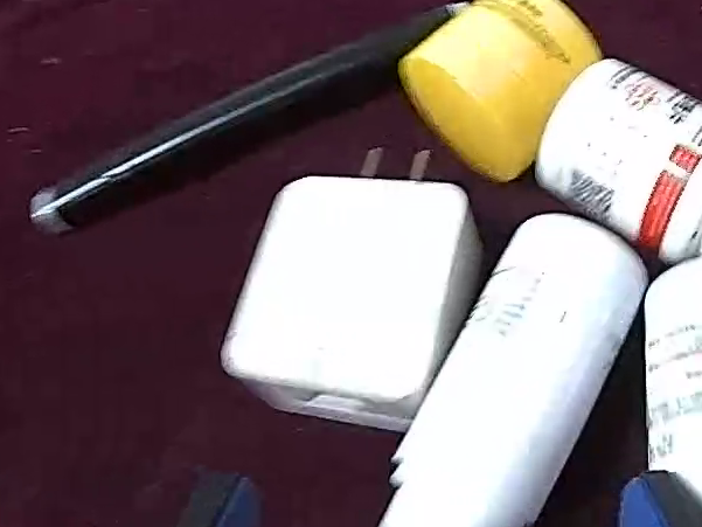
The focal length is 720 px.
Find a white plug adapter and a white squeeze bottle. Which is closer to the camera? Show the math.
White plug adapter: pixel (354, 297), depth ≈ 15.0 cm
White squeeze bottle: pixel (506, 402), depth ≈ 12.6 cm
Depths: 12.6 < 15.0
Closer to the camera: white squeeze bottle
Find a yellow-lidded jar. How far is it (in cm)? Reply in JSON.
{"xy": [500, 75], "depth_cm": 15.6}
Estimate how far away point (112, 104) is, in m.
0.234
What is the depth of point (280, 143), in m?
0.205
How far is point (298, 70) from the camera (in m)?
0.199
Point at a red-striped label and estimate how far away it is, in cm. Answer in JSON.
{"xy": [646, 163], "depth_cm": 14.1}
